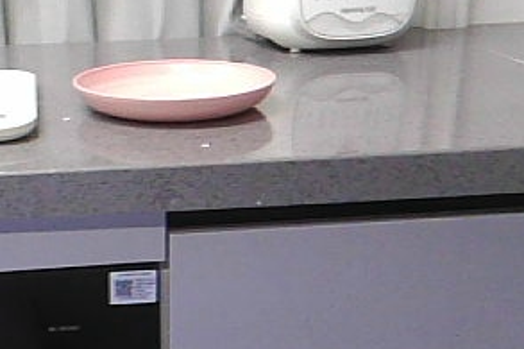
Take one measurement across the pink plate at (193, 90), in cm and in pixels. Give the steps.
Physical span ≈ 17.7 cm
Edges: (77, 90), (269, 90)
Span in the image = 269 - 77 = 192 px
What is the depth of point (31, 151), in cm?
76.3
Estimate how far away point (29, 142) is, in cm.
79.7
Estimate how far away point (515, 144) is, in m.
0.718
